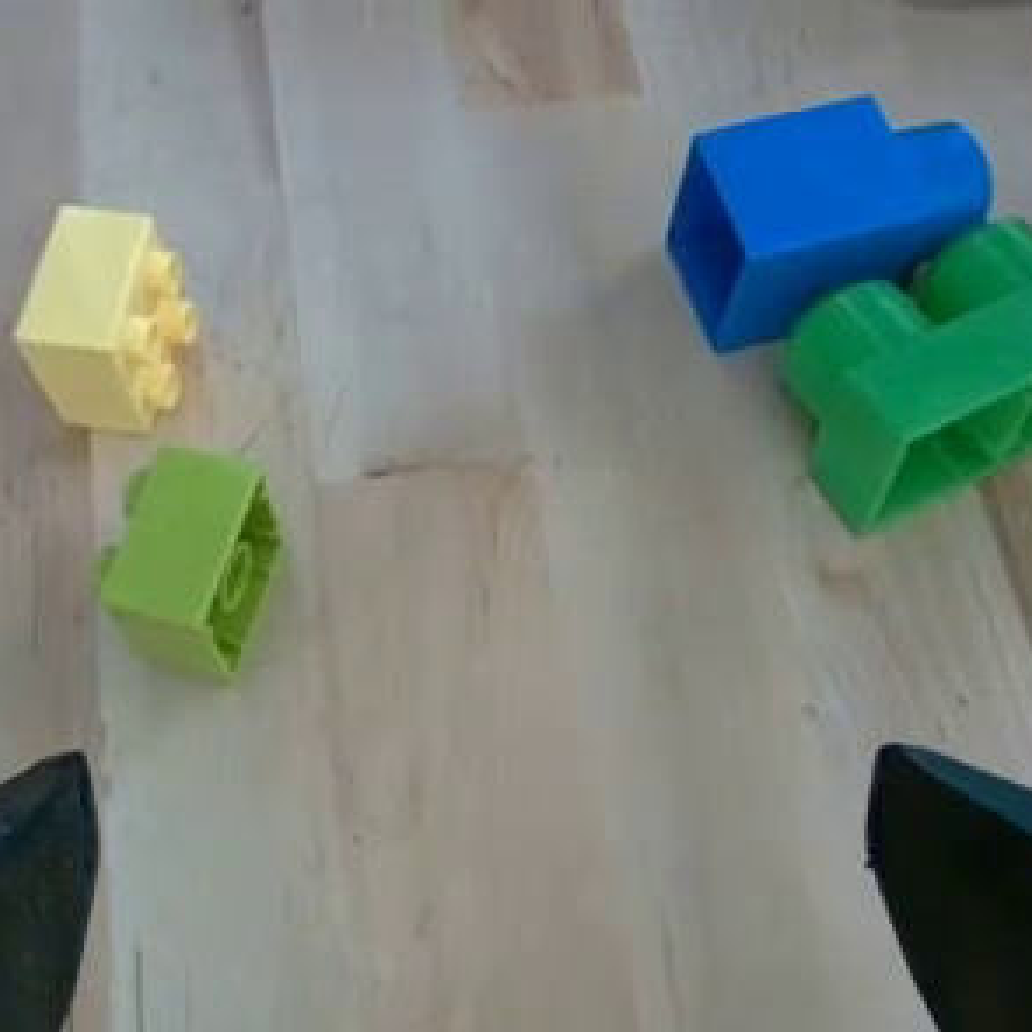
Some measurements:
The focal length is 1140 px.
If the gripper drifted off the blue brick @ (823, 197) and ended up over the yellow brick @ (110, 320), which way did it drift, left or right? left
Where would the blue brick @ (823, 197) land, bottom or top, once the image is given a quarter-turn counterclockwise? top
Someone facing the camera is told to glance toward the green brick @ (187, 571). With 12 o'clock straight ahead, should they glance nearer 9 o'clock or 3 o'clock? 3 o'clock
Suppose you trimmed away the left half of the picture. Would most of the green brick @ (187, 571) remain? no
